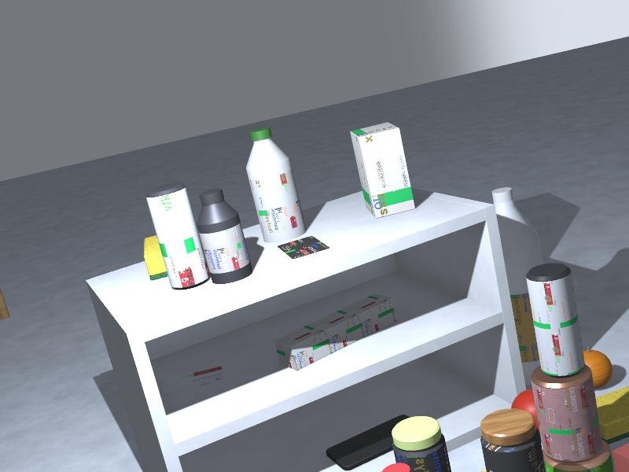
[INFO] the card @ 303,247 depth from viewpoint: 1.18 m
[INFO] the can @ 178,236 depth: 1.09 m
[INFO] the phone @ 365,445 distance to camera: 1.23 m
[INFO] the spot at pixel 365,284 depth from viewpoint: 1.45 m
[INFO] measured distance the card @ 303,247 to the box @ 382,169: 0.17 m
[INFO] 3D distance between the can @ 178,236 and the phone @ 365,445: 0.42 m
